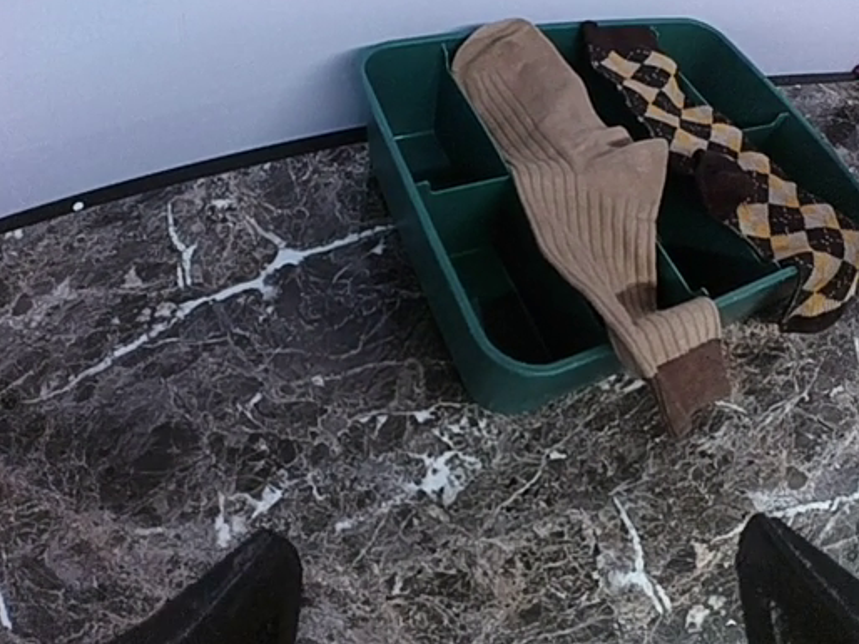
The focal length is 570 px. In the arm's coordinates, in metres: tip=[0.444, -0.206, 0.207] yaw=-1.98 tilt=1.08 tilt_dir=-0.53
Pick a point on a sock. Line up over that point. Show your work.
Sock: at (590, 181)
Spot straight below the gripper: (437, 604)
Offset right in the image ~ 0.066 m
Offset up in the image ~ 0.207 m
Image right, in the arm's axes = (cos(yaw), sin(yaw)) = (cos(-1.98), sin(-1.98)) = (-0.398, -0.917)
Image up, in the arm's axes = (-sin(yaw), cos(yaw)) = (0.917, -0.398)
Move = offset right * image right + offset up * image up = 0.066 * (-0.398, -0.917) + 0.207 * (0.917, -0.398) = (0.164, -0.143) m
Target = tip + move = (0.444, -0.206) + (0.164, -0.143) = (0.608, -0.349) m
Distance to move = sqrt(0.164**2 + (-0.143)**2) = 0.218 m
Lined up before the move (within 0.02 m)? 0.218 >= 0.02, so no
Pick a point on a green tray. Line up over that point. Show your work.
Green tray: at (527, 340)
Spot straight below the gripper: (437, 604)
Offset right in the image ~ 0.046 m
Offset up in the image ~ 0.150 m
Image right, in the arm's axes = (cos(yaw), sin(yaw)) = (cos(-1.98), sin(-1.98)) = (-0.398, -0.917)
Image up, in the arm's axes = (-sin(yaw), cos(yaw)) = (0.917, -0.398)
Move = offset right * image right + offset up * image up = 0.046 * (-0.398, -0.917) + 0.150 * (0.917, -0.398) = (0.119, -0.102) m
Target = tip + move = (0.444, -0.206) + (0.119, -0.102) = (0.563, -0.308) m
Distance to move = sqrt(0.119**2 + (-0.102)**2) = 0.157 m
Lined up before the move (within 0.02 m)? 0.157 >= 0.02, so no
